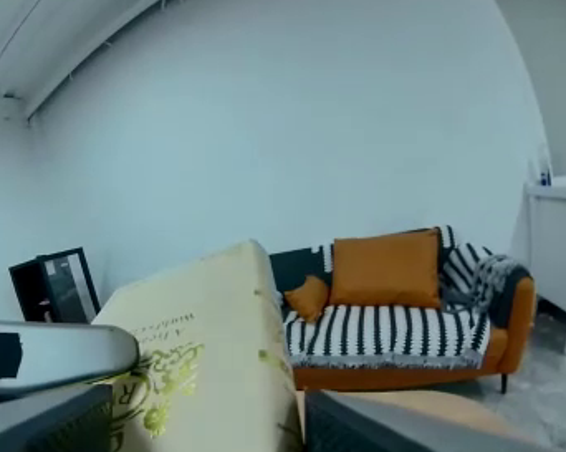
Q: Along the viewing direction, how far away is the point at (323, 280), in m?
A: 1.43 meters
Q: Find the distance between the point at (323, 280) and the point at (412, 267). Use m.
A: 0.48 meters
Q: Any idea how far the point at (12, 177) is from the point at (346, 216), in m?
A: 2.97 meters
Q: For my depth test, please say which of the point at (412, 267) and the point at (20, 260) is the farther object.
A: the point at (20, 260)
Q: Where along the depth axis is the point at (12, 177), counting from the camera, in m?
A: 1.55 meters
